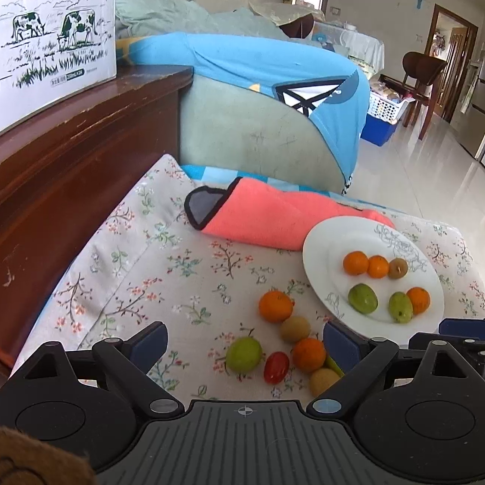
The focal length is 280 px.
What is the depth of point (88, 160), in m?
0.250
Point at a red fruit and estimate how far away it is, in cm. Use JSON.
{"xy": [278, 362], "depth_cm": 22.9}
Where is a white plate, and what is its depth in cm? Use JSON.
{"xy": [334, 238], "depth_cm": 36.0}
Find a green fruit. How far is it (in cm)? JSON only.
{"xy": [362, 299], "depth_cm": 26.8}
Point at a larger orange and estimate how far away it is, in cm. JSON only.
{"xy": [275, 307], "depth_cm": 26.2}
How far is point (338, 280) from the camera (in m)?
0.314
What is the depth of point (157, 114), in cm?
36.0
